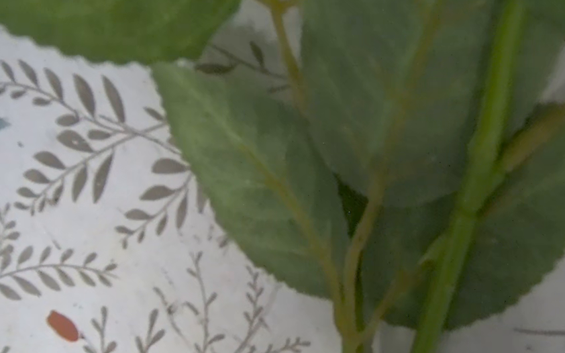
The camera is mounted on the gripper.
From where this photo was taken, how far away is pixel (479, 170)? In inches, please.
2.8
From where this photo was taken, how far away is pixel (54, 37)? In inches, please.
3.3
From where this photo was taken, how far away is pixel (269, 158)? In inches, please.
3.5
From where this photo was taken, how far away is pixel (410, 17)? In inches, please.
2.9
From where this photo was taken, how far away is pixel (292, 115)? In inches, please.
3.5
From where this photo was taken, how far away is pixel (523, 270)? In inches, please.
2.9
